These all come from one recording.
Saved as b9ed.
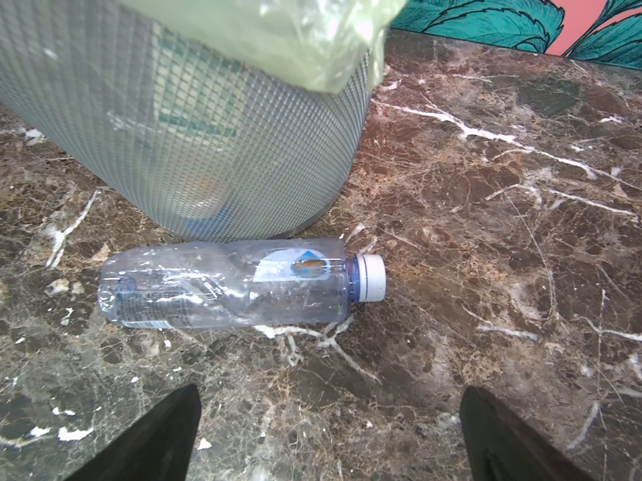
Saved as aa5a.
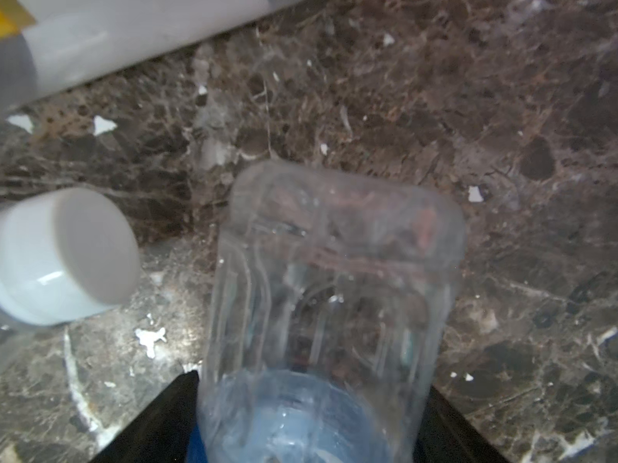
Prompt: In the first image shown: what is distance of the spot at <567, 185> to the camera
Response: 268 millimeters

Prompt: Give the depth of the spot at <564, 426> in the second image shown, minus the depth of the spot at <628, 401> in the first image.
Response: -60 millimeters

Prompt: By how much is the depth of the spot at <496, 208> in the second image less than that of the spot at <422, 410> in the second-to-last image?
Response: 72 millimeters

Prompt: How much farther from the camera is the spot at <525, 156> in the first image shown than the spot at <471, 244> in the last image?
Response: 164 millimeters

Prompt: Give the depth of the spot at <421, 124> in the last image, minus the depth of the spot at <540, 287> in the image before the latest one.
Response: -117 millimeters

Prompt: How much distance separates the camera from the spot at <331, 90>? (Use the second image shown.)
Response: 102 millimeters

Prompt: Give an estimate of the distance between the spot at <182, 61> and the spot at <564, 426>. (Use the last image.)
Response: 232 millimeters

